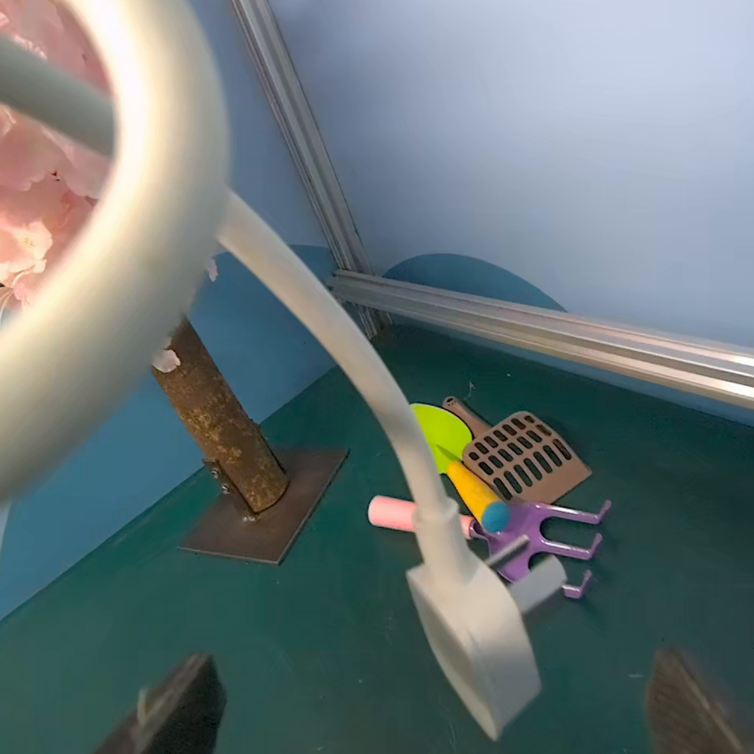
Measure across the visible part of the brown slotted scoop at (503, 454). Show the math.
True size ~ 7.9 cm
Edge pixels: (483, 479), (535, 416)
Size in the image = sqrt((535 - 483)**2 + (479 - 416)**2) = 82 px
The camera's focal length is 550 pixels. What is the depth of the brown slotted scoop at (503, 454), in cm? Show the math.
Depth = focal length * true size / size in the image = 550 * 7.9 / 82 = 53.0 cm
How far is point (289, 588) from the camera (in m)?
0.493
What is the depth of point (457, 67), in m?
0.506
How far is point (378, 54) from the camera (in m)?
0.571
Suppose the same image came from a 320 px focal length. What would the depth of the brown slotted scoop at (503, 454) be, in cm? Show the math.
Depth = focal length * true size / size in the image = 320 * 7.9 / 82 = 30.8 cm
